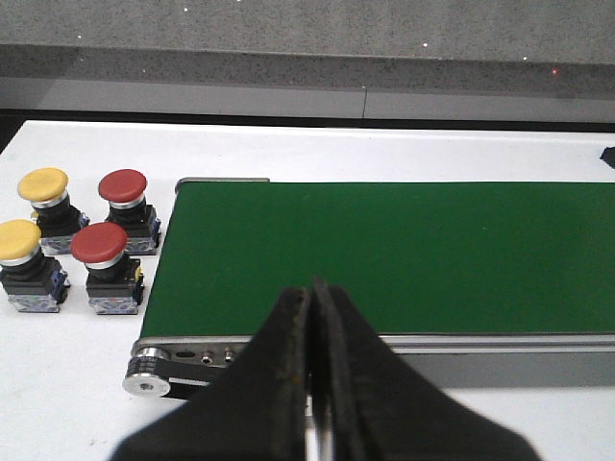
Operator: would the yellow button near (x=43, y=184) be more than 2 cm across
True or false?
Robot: true
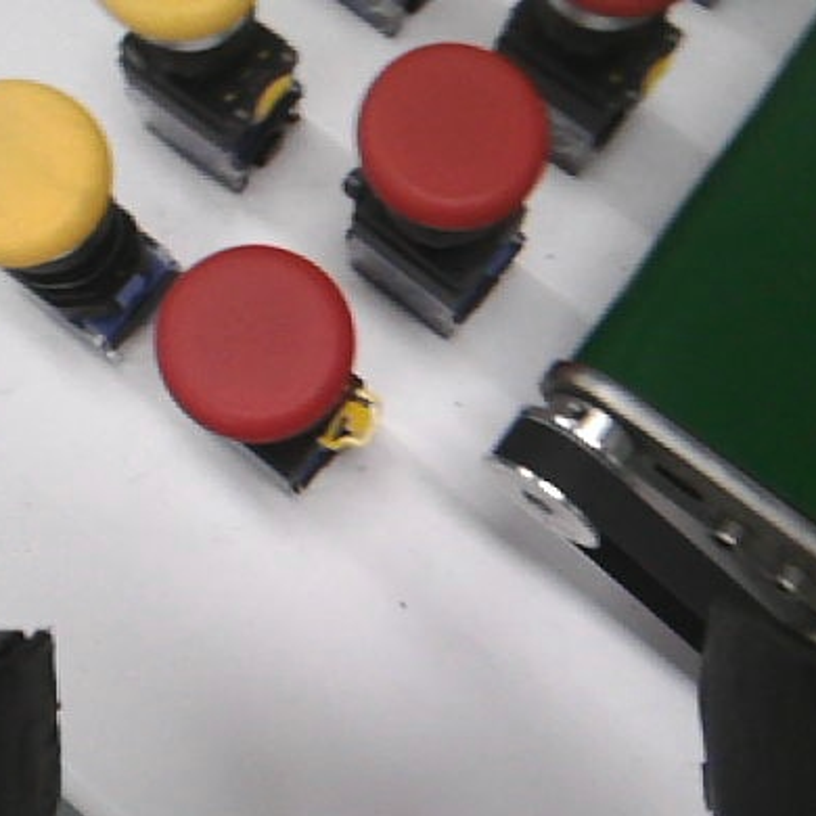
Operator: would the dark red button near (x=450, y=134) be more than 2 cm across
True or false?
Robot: true
